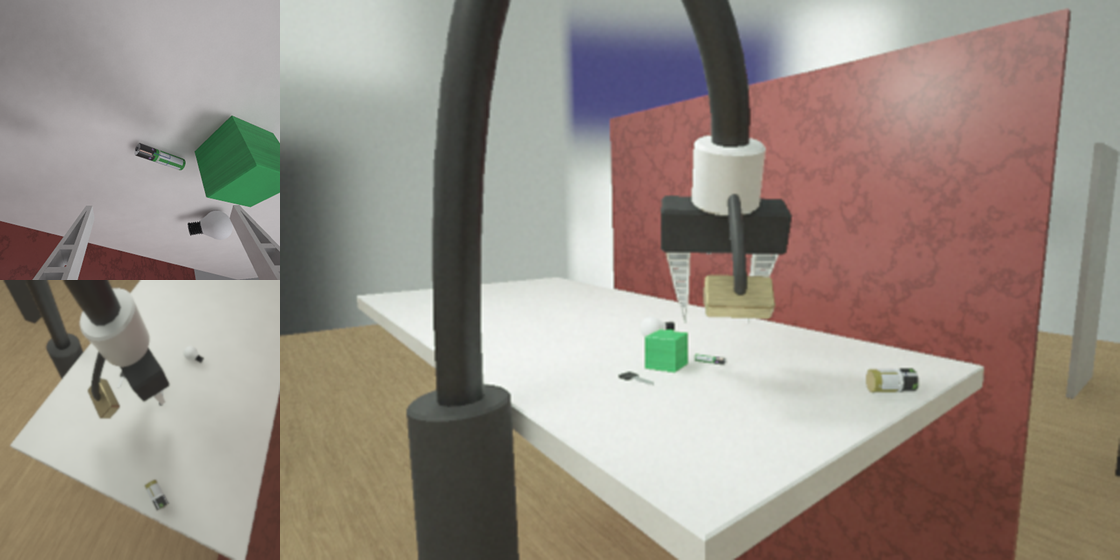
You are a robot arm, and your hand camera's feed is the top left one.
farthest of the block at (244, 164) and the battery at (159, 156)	battery
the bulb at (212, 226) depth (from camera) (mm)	230
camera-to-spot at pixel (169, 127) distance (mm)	140
